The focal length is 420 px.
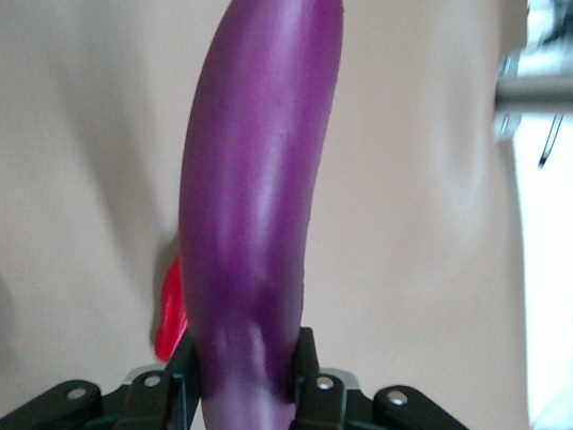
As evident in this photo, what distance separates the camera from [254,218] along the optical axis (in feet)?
0.395

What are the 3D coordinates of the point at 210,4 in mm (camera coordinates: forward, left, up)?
(290, 54, 150)

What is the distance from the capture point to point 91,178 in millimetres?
287

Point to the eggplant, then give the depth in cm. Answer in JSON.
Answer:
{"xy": [262, 163], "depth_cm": 11.6}

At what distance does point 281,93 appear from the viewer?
4.39 inches

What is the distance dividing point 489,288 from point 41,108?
0.465 m

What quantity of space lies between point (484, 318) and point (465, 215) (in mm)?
135

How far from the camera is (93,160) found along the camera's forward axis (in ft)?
0.935

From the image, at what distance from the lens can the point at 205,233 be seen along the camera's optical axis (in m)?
0.124

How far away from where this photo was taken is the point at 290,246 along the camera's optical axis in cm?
13.1

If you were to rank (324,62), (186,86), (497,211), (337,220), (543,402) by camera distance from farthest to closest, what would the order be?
(543,402) → (497,211) → (337,220) → (186,86) → (324,62)

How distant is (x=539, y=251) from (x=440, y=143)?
206mm

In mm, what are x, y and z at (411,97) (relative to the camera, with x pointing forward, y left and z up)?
(371, -111, 105)

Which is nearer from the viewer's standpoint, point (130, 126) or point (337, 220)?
point (130, 126)

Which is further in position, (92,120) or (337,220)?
(337,220)

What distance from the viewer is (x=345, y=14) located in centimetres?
33.0

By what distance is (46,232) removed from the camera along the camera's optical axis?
0.285 meters

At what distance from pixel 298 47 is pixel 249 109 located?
0.021 metres
